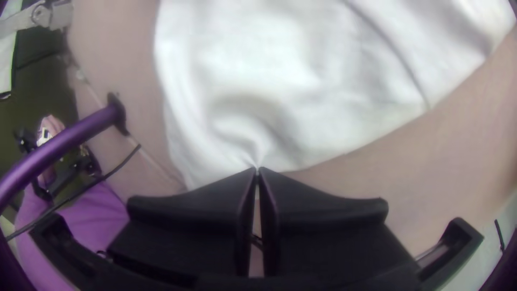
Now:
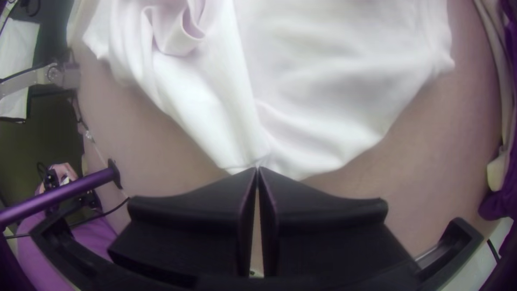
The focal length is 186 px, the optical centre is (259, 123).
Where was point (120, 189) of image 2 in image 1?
[126, 135]
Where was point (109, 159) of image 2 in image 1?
[109, 94]
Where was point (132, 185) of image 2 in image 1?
[146, 122]
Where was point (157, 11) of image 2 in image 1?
out of view
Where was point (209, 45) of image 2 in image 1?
out of view
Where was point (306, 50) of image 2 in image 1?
out of view
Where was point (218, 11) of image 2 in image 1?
out of view
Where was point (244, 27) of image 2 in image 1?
out of view
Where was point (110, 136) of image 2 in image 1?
[112, 57]
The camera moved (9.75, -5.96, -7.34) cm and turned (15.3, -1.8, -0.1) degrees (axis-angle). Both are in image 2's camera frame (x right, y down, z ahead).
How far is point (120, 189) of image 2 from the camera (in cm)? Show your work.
In image 1: (126, 135)
Lens distortion: too large to triangulate
Depth ≈ 28.6 cm
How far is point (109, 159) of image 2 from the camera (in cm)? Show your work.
In image 1: (109, 94)
Lens distortion: too large to triangulate
Depth ≈ 27.5 cm
